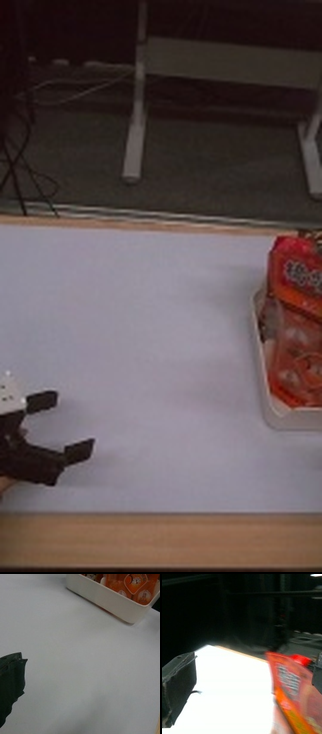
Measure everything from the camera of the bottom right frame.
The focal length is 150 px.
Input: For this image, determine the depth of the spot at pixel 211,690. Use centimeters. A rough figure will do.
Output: About 50 centimeters from the camera.
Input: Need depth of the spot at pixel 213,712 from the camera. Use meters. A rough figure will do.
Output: Somewhere near 0.42 meters.
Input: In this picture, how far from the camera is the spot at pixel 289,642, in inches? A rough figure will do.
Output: It's 81 inches away.
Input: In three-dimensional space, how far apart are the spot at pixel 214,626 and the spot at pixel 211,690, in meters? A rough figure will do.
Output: My estimate is 1.28 meters.
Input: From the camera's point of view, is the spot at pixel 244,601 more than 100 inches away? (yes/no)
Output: no
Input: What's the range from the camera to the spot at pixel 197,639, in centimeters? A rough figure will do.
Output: Depth: 150 centimeters.
